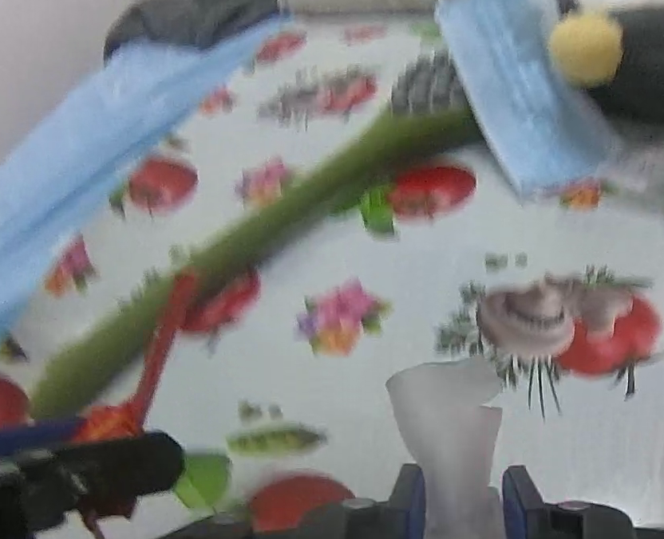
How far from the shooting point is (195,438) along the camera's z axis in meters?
0.328

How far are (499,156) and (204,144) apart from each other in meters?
0.298

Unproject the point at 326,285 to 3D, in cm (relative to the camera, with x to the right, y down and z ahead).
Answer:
(-0.3, 1.0, 38.7)

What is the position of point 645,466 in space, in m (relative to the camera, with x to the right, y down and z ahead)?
(0.140, 0.088, 0.231)

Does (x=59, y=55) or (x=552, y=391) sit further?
(x=59, y=55)

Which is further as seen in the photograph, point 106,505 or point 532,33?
point 532,33

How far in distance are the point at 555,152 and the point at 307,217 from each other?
18.4 centimetres

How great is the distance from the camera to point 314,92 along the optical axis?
58.6cm

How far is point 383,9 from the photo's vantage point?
68.5cm

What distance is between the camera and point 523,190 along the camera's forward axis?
388mm

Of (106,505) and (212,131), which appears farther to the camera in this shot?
(212,131)

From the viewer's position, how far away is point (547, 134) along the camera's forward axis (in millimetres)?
404

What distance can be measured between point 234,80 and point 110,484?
574 mm

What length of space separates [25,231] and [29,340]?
0.230 m

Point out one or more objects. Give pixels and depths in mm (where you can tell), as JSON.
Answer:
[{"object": "red packet", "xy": [155, 361]}, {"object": "translucent white wad", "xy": [450, 435], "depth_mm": 151}]

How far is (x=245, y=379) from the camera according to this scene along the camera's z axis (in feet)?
1.144

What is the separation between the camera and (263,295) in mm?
398

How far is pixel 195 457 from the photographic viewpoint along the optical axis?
318 mm
